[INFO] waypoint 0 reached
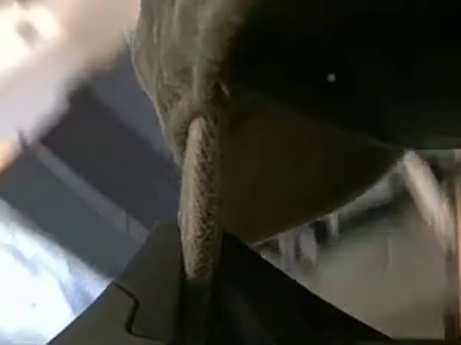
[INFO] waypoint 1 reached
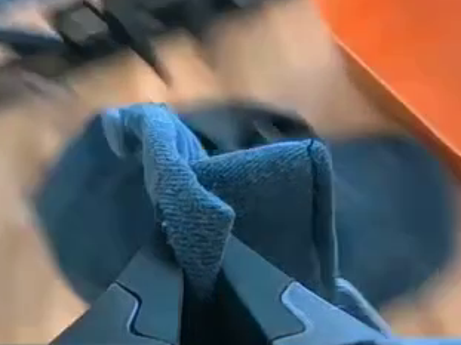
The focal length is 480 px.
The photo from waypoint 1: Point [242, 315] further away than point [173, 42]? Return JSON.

{"answer": false}

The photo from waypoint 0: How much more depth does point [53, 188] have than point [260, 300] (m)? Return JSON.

{"answer_m": 2.51}

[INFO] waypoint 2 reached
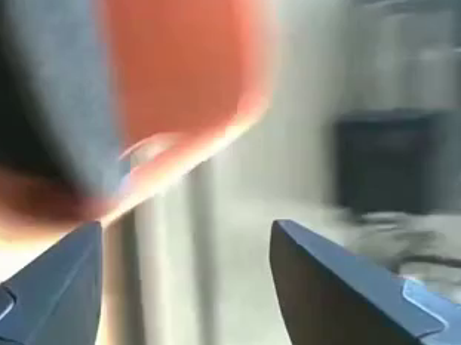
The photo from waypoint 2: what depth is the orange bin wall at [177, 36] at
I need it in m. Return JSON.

{"answer_m": 0.26}

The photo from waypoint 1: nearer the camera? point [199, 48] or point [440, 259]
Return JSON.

{"answer": "point [440, 259]"}

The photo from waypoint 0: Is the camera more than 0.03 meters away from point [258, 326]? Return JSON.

{"answer": true}

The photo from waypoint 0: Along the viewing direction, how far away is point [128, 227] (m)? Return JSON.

{"answer_m": 2.83}

